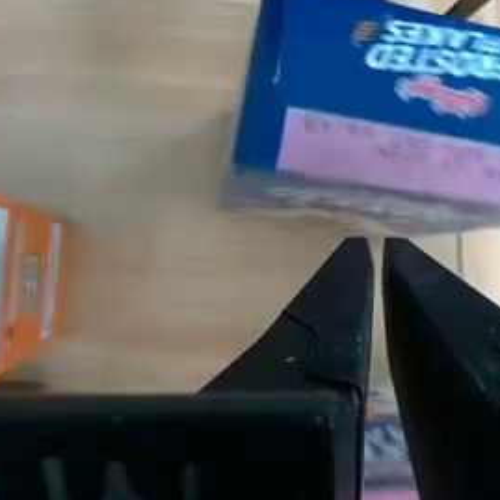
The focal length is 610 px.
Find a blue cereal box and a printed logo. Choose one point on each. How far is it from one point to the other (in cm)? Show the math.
Blue cereal box: pixel (402, 127), depth ≈ 12.5 cm
Printed logo: pixel (465, 105), depth ≈ 12.8 cm
Difference across the image ≈ 1.5 cm
Depth difference = 12.8 − 12.5 = 0.3 cm
Distance = √(difference across the image² + depth difference²) = √(1.5² + 0.3²) = 1.5 cm
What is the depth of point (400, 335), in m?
0.09
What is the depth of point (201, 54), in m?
0.24
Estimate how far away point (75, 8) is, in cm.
23.4
